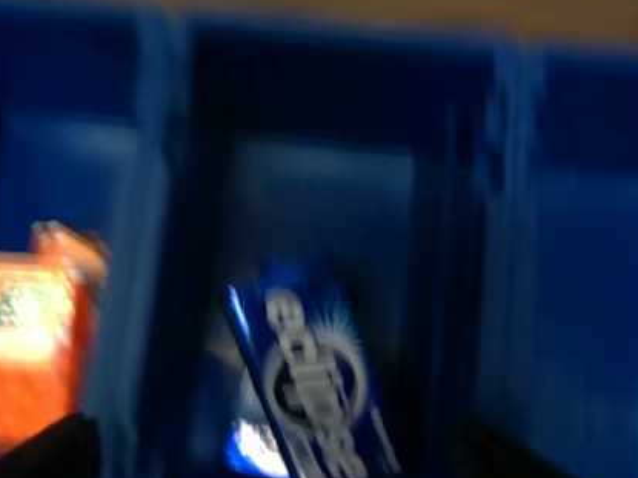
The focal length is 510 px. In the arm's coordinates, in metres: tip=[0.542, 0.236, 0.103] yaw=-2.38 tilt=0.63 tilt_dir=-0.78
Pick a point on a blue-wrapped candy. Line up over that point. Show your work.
Blue-wrapped candy: pixel (308, 388)
Going straight down, the gripper lands at: (287, 387)
Offset right in the image ≈ 0.007 m
Offset up in the image ≈ 0.000 m
Image right, in the arm's axes = (cos(yaw), sin(yaw)) = (cos(-2.38), sin(-2.38)) = (-0.724, -0.690)
Image up, in the arm's axes = (-sin(yaw), cos(yaw)) = (0.690, -0.724)
Move = offset right × image right + offset up × image up = 0.007 × (-0.724, -0.690) + 0.000 × (0.690, -0.724) = (-0.005, -0.005) m
Goal = tip + move = (0.542, 0.236) + (-0.005, -0.005) = (0.537, 0.231) m
Length of the move = √((-0.005)² + (-0.005)²) = 0.007 m
Lined up before moving (within 0.02 m)? 0.007 < 0.02, so yes
